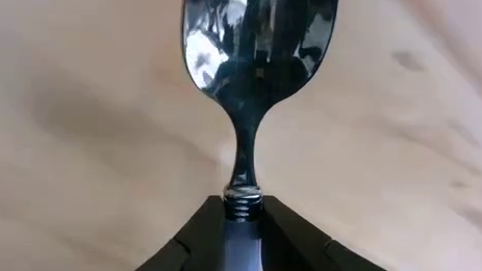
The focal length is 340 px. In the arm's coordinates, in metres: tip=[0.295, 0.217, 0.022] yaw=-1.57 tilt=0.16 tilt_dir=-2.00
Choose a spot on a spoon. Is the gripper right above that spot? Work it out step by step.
Spoon: at (258, 17)
Going straight down, the gripper lands at: (224, 157)
Gap right in the picture ≈ 0.003 m
Gap up in the picture ≈ 0.059 m
Picture right, in the arm's axes = (cos(yaw), sin(yaw)) = (cos(-1.57), sin(-1.57)) = (0.001, -1.000)
Picture up, in the arm's axes = (-sin(yaw), cos(yaw)) = (1.000, 0.001)
Move = gap right * picture right + gap up * picture up = 0.003 * (0.001, -1.000) + 0.059 * (1.000, 0.001) = (0.059, -0.003) m
Target = tip + move = (0.295, 0.217) + (0.059, -0.003) = (0.354, 0.214) m
Distance to move = sqrt(0.059^2 + (-0.003)^2) = 0.059 m
Lined up (within 0.02 m)? 0.059 >= 0.02, so no
